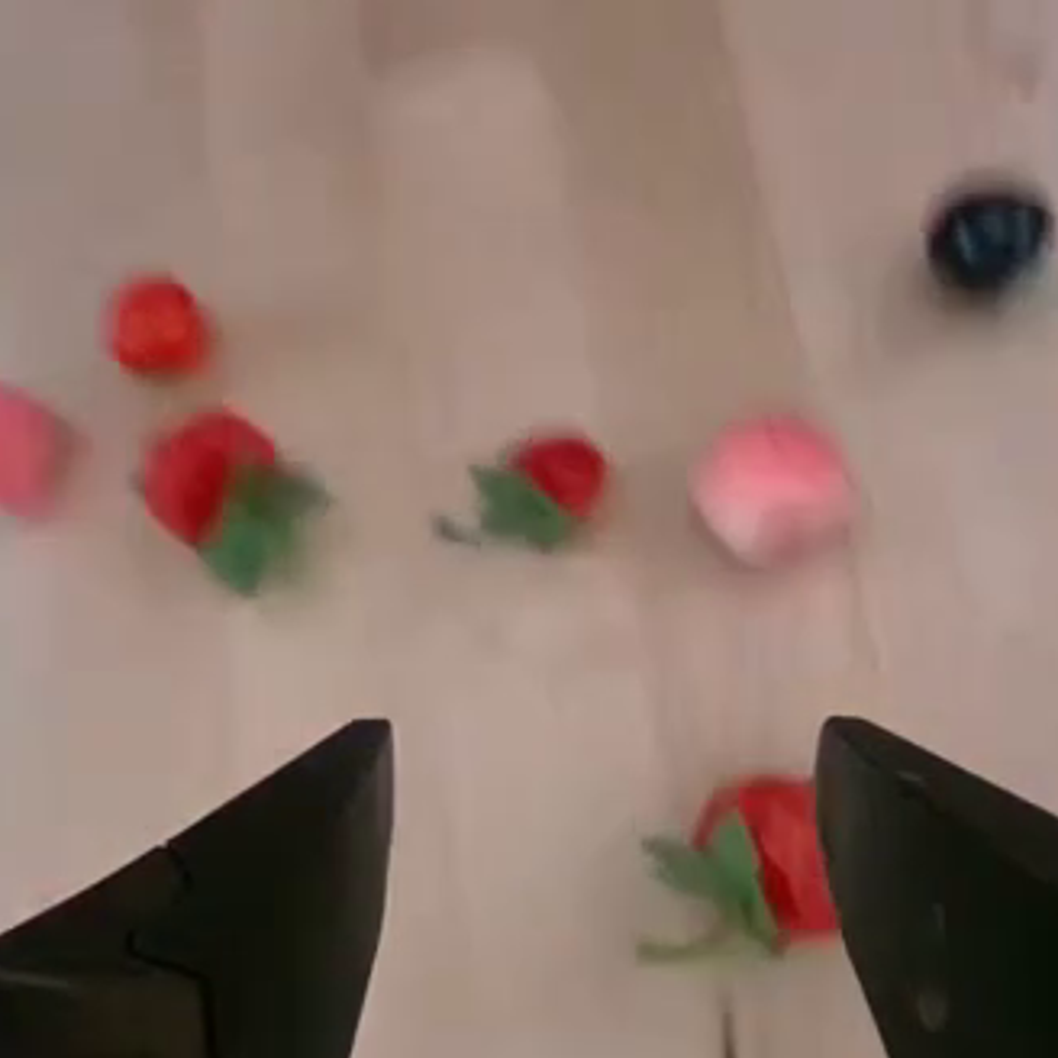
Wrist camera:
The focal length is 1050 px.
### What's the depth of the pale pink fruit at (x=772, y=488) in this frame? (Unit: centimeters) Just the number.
20.2

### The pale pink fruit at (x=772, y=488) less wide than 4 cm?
Yes

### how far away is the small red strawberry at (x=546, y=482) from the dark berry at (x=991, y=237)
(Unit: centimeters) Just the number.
10.7

